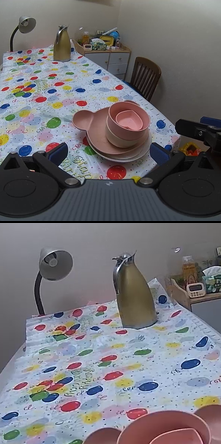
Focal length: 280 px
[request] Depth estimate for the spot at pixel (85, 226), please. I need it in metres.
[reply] 1.370 m
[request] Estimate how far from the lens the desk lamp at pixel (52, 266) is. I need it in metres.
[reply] 1.126 m
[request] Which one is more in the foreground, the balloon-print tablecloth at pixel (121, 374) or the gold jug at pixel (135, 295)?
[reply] the balloon-print tablecloth
